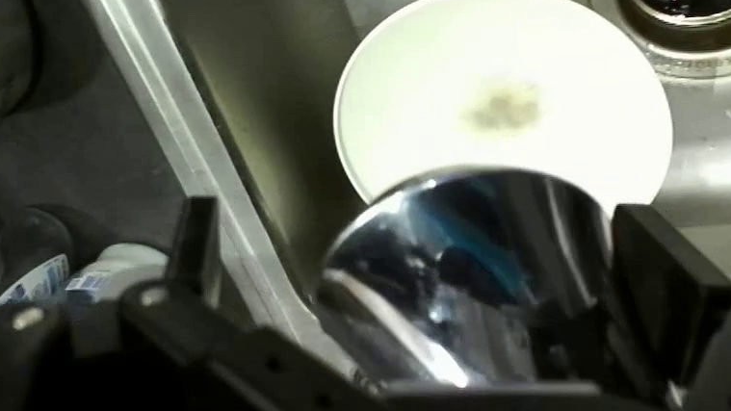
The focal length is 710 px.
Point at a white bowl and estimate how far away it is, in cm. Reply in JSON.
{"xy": [496, 79], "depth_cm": 40.7}
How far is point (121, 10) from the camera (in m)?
0.353
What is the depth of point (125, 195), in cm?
44.3
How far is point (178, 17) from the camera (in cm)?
35.4
